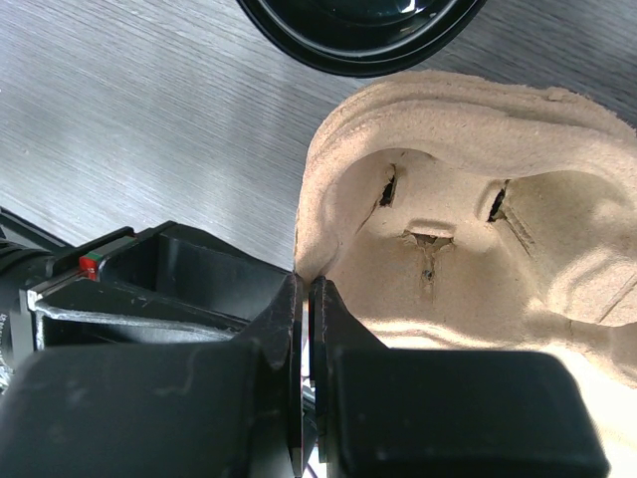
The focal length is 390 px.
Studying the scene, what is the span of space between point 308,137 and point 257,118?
3.3cm

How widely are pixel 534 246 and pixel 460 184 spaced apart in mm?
36

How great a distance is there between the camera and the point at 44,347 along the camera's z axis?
0.476 feet

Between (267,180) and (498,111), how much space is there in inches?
6.92

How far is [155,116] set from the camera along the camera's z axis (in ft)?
0.85

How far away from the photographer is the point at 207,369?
3.3cm

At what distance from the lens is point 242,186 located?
270mm

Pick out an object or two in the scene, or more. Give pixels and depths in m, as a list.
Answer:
- tan pulp cup carrier (448,199): 0.162 m

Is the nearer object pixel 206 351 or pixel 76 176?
pixel 206 351

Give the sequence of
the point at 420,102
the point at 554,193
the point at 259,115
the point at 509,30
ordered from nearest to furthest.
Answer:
the point at 420,102
the point at 554,193
the point at 509,30
the point at 259,115

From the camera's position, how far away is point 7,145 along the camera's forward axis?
13.69 inches

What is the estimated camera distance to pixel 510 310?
15.1 centimetres

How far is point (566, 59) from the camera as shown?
0.510ft

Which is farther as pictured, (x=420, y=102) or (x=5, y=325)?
(x=5, y=325)

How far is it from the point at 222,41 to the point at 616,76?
0.18 metres

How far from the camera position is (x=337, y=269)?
155mm

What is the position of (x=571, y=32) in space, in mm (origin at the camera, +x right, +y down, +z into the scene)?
(98, -80, 150)

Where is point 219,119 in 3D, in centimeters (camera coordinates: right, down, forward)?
(-6.2, -7.3, 24.0)
